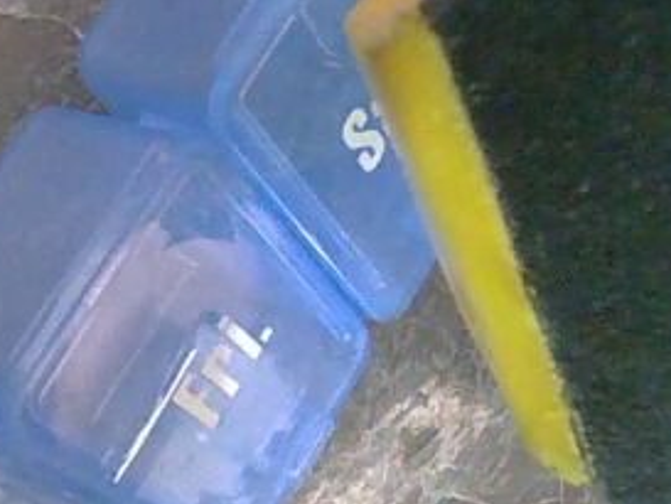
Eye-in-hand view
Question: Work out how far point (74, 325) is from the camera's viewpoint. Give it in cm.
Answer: 8.0 cm

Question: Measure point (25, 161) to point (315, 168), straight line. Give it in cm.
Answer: 2.7 cm

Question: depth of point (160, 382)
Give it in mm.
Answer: 84 mm

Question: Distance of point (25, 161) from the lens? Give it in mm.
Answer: 89 mm

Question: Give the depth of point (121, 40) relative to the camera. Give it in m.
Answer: 0.093 m

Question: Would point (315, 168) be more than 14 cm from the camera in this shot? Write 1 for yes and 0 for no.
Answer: 0

